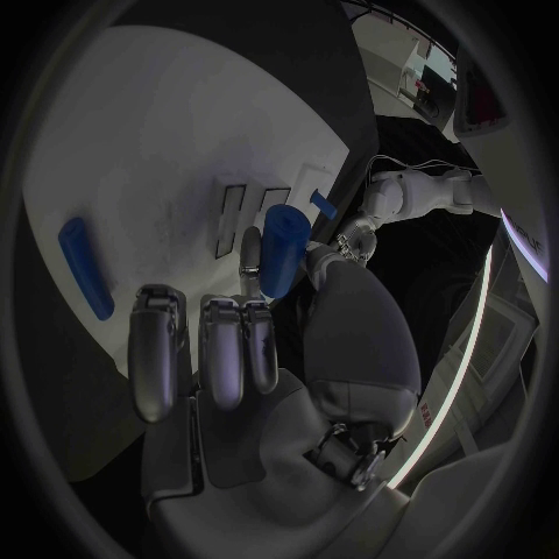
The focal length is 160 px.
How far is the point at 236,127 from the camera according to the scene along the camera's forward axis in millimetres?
78

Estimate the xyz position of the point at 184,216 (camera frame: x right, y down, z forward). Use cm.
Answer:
(-5.8, -3.3, 8.8)

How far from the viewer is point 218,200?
0.099 metres

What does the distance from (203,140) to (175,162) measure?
0.018m

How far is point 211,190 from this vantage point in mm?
94

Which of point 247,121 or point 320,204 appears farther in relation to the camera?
point 320,204

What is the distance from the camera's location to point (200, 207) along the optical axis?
95mm

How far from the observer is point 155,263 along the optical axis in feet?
0.288

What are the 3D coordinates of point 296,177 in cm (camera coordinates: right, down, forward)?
(2.3, -9.2, 16.2)

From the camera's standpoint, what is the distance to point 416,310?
0.757m

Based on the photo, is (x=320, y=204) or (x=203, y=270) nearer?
(x=203, y=270)

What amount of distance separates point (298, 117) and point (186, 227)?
117mm

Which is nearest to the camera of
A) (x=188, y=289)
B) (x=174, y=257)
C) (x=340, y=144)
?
(x=174, y=257)

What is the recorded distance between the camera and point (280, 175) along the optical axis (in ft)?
0.454

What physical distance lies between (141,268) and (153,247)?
14mm

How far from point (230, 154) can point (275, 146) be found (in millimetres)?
44

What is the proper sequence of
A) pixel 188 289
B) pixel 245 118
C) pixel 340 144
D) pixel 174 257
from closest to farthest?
1. pixel 245 118
2. pixel 174 257
3. pixel 188 289
4. pixel 340 144

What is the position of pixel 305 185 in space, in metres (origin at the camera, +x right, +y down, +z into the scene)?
(0.039, -0.097, 0.188)

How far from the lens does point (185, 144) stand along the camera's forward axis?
6.2 centimetres

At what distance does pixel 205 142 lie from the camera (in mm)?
70

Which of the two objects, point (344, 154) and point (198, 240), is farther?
point (344, 154)

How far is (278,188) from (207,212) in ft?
0.196

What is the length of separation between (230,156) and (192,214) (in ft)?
0.129
